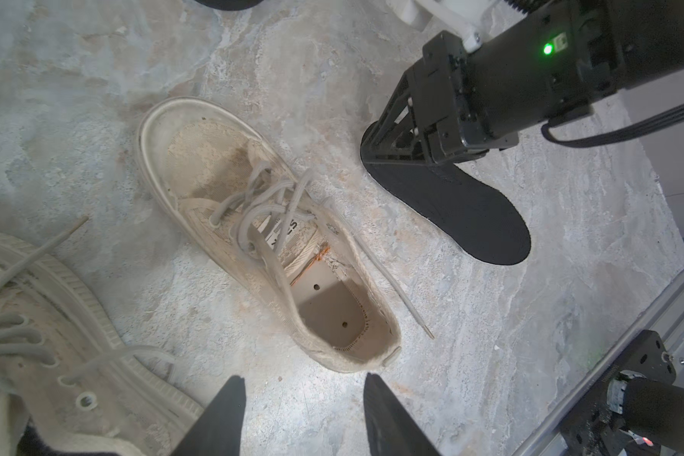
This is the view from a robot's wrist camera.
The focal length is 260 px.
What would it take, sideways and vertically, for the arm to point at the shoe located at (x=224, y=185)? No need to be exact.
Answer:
left: 64 millimetres and up: 32 millimetres
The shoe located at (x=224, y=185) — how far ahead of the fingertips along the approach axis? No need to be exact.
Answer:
approximately 132 millimetres
